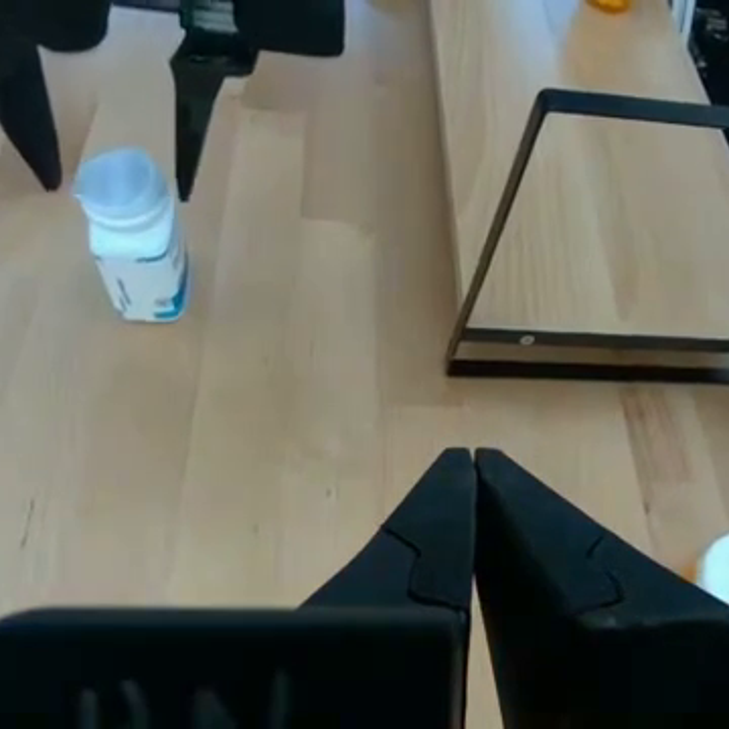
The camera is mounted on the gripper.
Operator: What's the spacing between the jaw tips and the white bottle at 124,193, in inches? A rough figure will do. Reply in plain English.
Robot: roughly 10 inches
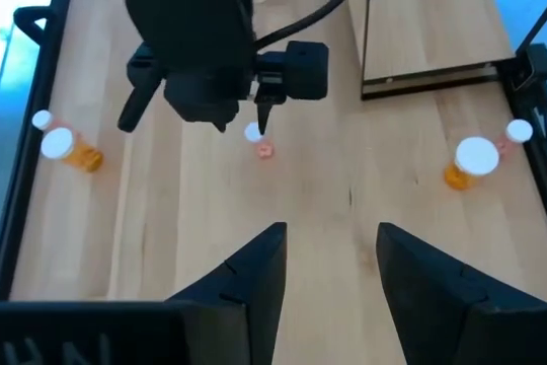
Operator: What's the spacing between the jaw tips and the white cap at 477,153, in inches? A rough figure will do. Reply in plain English.
Robot: roughly 13 inches
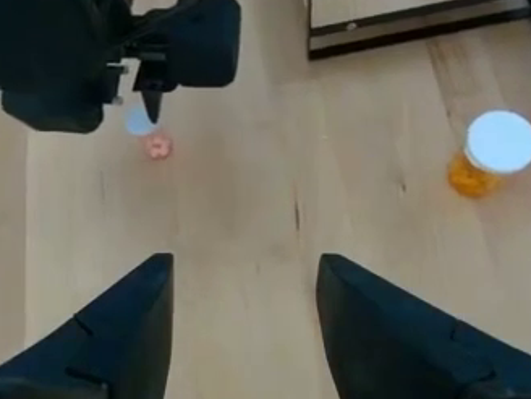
Operator: What's the spacing between the jaw tips and the white cap at 501,133, in inches? A rough figure will do. Reply in plain English.
Robot: roughly 13 inches
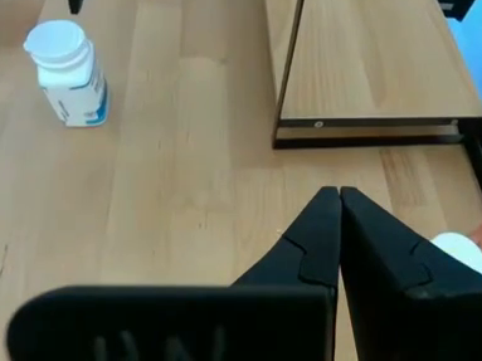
Operator: What's the spacing between the jaw tips and the white bottle at 58,45, in inches? A rough figure will do. Reply in plain English.
Robot: roughly 11 inches
